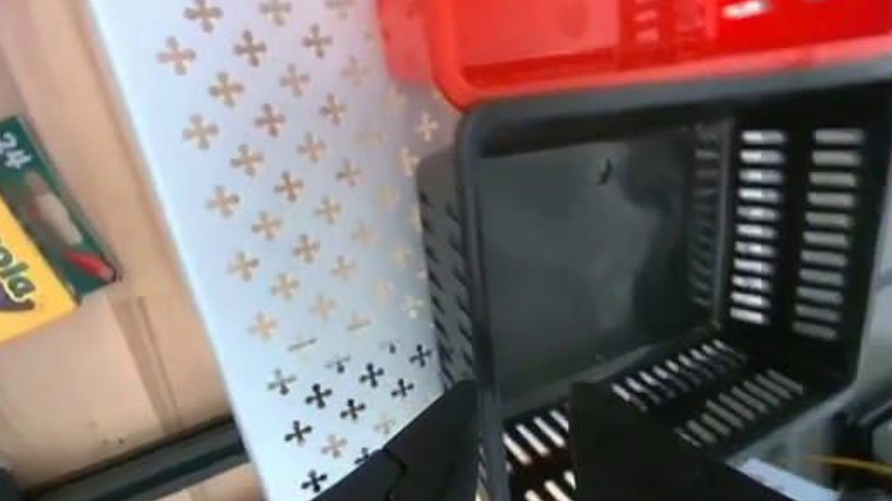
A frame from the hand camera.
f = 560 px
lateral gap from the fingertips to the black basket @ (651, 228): 0.052 meters to the right.
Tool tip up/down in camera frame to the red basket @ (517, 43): Up.
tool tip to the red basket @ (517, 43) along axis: 0.086 meters.
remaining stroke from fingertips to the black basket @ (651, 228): 0.108 meters.
